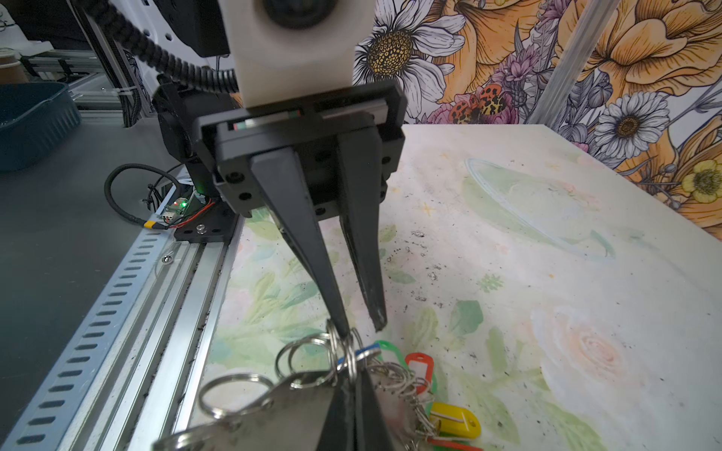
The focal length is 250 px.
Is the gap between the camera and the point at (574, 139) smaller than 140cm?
yes
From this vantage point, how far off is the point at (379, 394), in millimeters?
about 108mm
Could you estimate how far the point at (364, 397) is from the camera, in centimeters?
about 7.3cm
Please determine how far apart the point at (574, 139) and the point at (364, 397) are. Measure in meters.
about 0.838m
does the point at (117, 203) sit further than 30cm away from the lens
yes
